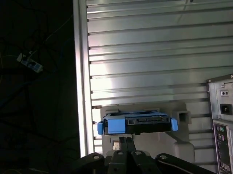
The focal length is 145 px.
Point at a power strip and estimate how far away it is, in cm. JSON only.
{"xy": [29, 62], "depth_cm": 123.0}
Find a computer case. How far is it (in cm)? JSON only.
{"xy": [220, 115], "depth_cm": 34.2}
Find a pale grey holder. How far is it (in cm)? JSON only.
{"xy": [180, 141], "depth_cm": 23.9}
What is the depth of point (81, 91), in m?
0.377
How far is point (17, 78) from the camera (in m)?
1.224
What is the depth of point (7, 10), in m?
1.272
